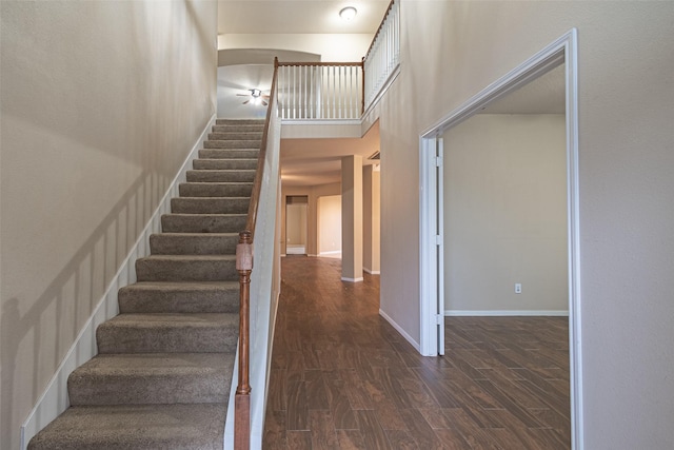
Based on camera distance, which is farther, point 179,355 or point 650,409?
point 179,355

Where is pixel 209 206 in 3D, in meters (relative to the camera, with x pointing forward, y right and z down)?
(3.55, -1.32, -0.20)

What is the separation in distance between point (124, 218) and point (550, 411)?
10.8ft

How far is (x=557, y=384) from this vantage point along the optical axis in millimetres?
2654

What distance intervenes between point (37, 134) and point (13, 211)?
407 millimetres

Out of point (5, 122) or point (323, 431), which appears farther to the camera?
point (323, 431)

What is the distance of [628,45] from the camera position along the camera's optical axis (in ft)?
4.20

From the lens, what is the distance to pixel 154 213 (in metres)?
3.15

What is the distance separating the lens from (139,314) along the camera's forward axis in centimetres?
243

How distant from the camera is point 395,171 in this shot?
408 cm

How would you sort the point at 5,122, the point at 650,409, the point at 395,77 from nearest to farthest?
the point at 650,409 → the point at 5,122 → the point at 395,77

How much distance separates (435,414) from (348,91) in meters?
6.18

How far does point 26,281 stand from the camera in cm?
161

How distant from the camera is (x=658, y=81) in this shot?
118 centimetres

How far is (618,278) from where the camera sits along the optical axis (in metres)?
1.32

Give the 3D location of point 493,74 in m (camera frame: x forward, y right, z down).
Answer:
(2.13, 0.97, -0.93)

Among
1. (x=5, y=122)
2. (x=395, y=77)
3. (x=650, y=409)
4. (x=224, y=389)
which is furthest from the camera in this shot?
(x=395, y=77)

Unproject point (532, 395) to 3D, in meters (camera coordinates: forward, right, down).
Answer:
(2.47, 1.41, 1.23)

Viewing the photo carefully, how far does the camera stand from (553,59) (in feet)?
5.49

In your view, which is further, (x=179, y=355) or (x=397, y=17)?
(x=397, y=17)

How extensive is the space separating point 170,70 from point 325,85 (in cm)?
397

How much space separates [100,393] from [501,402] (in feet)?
8.25

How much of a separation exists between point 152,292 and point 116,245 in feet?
1.40
